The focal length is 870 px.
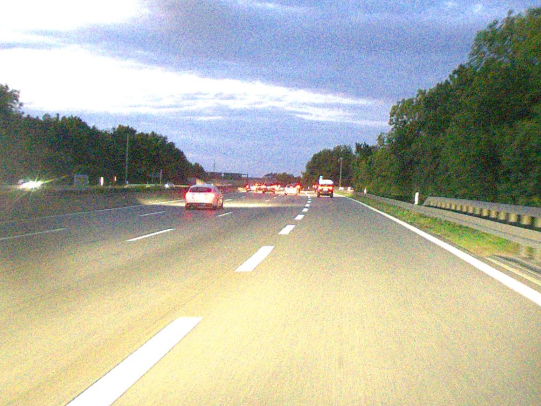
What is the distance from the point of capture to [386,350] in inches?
324

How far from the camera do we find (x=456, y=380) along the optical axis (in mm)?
6861

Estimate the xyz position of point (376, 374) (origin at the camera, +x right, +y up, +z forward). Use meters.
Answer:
(0.87, -1.35, 7.12)

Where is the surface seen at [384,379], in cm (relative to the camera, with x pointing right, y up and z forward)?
(92, -136, 703)

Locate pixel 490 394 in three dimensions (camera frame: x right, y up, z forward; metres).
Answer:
(1.65, -1.37, 6.41)

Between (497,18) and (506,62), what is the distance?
9.59ft

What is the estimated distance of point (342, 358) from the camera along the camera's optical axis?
25.8ft

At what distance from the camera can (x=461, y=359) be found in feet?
25.7

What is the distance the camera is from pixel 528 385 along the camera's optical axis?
6692 millimetres

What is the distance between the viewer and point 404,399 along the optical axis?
6289 millimetres

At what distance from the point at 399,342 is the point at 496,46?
39.8 meters

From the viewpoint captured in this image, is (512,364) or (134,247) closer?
(512,364)

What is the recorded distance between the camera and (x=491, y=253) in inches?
762

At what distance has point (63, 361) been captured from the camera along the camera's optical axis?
26.2ft

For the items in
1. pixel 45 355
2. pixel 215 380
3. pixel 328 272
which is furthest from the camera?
pixel 328 272

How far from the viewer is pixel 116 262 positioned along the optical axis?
17659mm

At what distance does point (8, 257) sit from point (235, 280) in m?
6.56

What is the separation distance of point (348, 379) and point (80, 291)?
6.87 metres

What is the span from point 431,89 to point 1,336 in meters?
54.5

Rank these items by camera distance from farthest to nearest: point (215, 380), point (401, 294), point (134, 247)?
point (134, 247) → point (401, 294) → point (215, 380)

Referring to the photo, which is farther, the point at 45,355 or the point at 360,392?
the point at 45,355

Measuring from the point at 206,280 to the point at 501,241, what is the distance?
8.50 metres

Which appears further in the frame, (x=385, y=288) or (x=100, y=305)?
(x=385, y=288)
